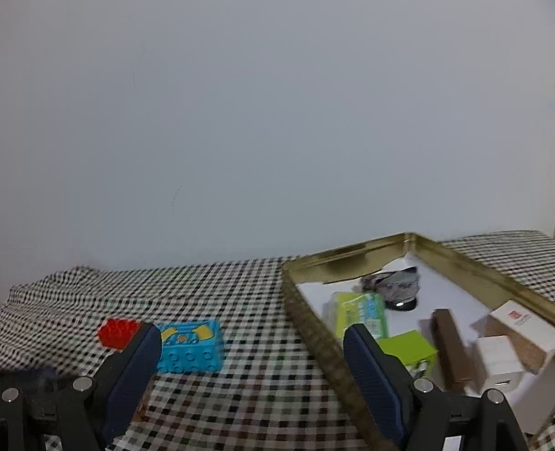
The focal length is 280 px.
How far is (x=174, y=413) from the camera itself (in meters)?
0.16

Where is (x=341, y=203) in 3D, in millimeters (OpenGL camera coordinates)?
(96, 33, -414)

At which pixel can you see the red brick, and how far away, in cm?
[119, 333], 23.4 cm

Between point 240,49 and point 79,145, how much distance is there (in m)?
0.32

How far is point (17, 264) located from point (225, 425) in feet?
2.32

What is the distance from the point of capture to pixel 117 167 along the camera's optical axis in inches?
16.18

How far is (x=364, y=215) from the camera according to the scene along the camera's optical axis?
418mm

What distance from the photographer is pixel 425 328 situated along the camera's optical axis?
21.7 centimetres

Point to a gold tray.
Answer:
[498, 277]

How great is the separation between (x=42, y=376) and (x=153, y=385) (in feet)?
0.31

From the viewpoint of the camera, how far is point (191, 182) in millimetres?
415

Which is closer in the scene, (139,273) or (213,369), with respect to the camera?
(213,369)

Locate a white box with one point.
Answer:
[525,329]

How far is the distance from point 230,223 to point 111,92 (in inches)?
12.09

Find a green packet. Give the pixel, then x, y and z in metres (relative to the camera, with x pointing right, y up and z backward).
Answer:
(359, 314), at (0.067, -0.069, -0.210)

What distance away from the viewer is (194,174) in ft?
1.35

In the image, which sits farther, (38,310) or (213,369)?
(38,310)

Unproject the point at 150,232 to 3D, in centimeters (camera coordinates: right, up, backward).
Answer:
(-21.4, -0.9, -44.1)

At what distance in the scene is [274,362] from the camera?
0.696 feet

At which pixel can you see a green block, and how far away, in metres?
(409, 348), 0.156 metres

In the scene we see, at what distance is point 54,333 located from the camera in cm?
25.2

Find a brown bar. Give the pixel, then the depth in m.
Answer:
[450, 350], 0.154 m

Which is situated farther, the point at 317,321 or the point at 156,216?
the point at 156,216
